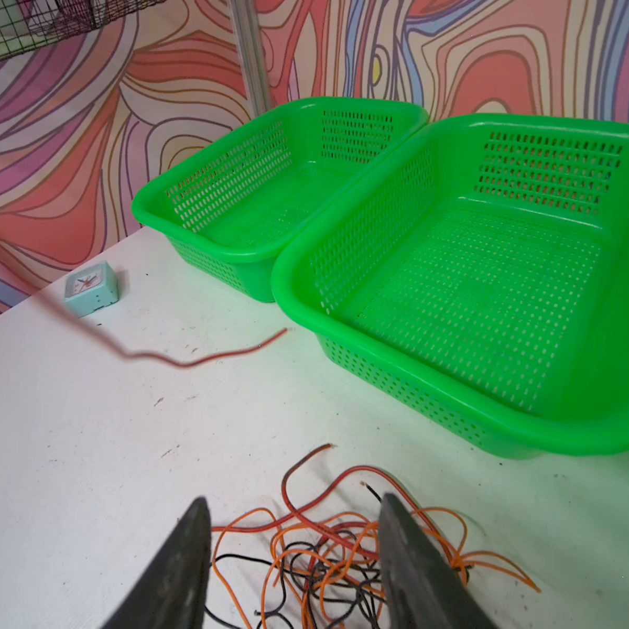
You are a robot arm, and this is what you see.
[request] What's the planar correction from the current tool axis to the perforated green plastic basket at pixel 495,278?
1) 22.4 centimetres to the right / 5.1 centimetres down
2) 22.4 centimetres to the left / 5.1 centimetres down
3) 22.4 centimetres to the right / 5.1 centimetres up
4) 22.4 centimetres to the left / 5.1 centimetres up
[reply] 1
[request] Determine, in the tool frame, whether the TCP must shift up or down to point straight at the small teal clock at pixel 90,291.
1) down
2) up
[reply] 1
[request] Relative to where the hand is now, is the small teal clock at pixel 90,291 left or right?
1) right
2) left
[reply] 2
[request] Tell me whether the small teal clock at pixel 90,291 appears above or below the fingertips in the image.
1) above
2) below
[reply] 1
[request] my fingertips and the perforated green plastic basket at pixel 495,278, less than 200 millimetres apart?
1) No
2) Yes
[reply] 1
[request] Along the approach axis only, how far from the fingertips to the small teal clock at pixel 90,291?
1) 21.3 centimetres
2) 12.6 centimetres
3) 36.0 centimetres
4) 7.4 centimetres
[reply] 3
